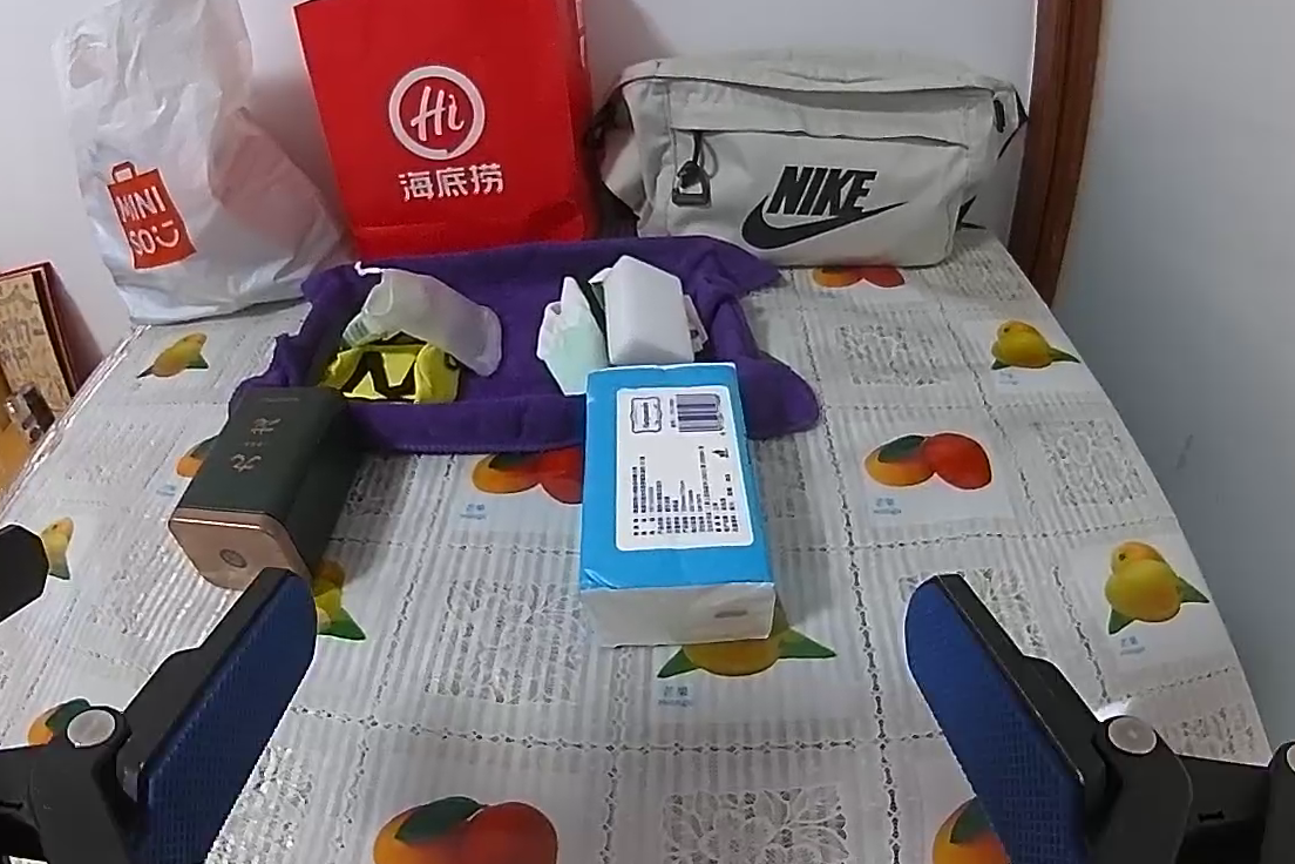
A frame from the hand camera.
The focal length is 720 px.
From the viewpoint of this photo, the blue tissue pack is 0.332 meters away.
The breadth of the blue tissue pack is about 0.086 meters.
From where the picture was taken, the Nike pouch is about 0.568 meters away.
